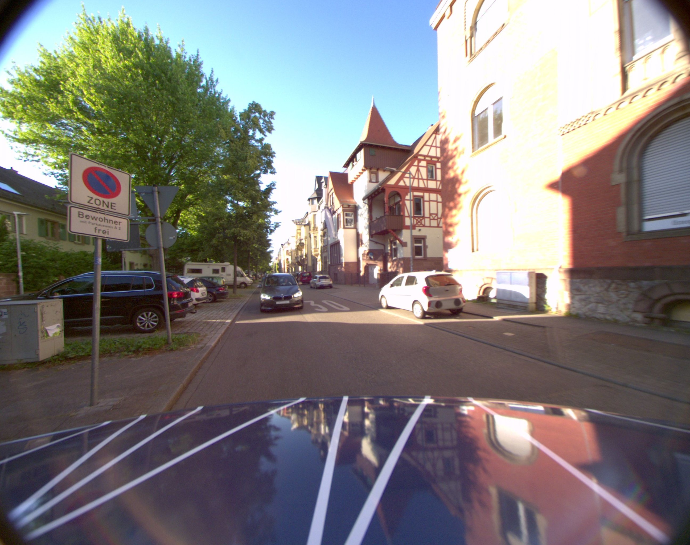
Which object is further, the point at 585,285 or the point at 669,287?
the point at 585,285

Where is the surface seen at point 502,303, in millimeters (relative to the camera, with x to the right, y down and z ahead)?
(5331, 959, 8281)

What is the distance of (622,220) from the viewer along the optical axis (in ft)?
18.7

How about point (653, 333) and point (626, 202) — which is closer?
point (653, 333)

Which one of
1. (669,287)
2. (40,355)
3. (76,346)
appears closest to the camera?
(40,355)

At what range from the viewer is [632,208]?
562 cm

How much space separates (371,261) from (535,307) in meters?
18.4

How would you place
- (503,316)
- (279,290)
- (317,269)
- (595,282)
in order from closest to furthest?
1. (595,282)
2. (503,316)
3. (279,290)
4. (317,269)

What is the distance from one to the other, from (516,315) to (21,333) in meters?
11.4

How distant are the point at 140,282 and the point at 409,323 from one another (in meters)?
7.77

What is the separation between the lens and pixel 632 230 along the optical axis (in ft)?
18.5

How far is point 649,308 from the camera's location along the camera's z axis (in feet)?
17.3

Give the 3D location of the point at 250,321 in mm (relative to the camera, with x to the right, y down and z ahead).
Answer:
(-3529, 1711, 8953)

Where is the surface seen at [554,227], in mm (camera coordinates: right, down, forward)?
(6245, -1431, 7255)

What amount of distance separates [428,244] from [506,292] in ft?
49.7

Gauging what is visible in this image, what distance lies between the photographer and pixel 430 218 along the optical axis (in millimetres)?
22643

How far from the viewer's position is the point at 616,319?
5.82 meters

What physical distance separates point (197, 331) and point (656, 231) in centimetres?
1180

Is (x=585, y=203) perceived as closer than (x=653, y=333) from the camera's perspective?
No

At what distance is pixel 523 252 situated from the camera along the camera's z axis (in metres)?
8.15

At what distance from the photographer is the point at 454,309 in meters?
7.49

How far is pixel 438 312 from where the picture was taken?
24.0 feet

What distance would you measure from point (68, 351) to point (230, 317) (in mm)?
4863
